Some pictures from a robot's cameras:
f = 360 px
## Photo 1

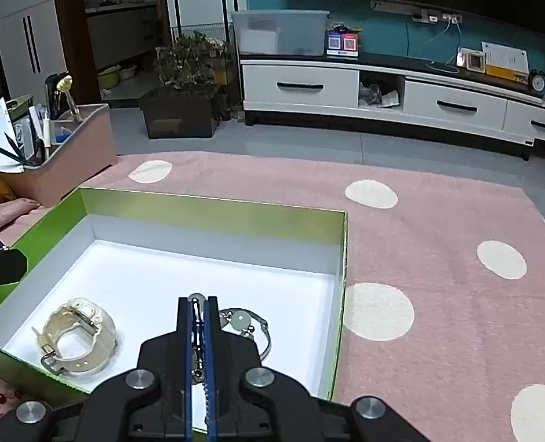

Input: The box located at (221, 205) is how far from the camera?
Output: 1.0 feet
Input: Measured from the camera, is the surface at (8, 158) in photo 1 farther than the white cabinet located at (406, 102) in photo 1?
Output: no
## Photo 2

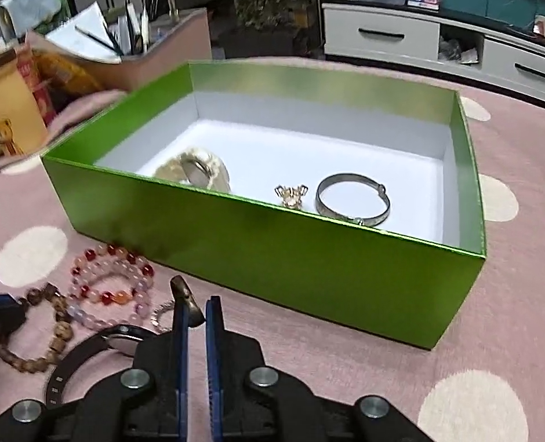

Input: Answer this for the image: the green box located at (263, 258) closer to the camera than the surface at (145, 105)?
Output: yes
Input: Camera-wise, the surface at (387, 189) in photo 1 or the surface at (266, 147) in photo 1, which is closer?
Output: the surface at (387, 189) in photo 1
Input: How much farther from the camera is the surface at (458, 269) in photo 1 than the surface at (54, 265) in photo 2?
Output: 0.4 feet
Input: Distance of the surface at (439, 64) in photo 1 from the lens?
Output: 5.5 feet
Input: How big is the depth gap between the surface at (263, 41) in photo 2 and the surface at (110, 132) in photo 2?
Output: 4.5 feet
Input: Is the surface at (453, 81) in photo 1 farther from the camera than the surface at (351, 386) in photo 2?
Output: yes
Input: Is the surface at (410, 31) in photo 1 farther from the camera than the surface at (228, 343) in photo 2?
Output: yes
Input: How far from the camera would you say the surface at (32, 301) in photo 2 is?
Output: 0.7 feet
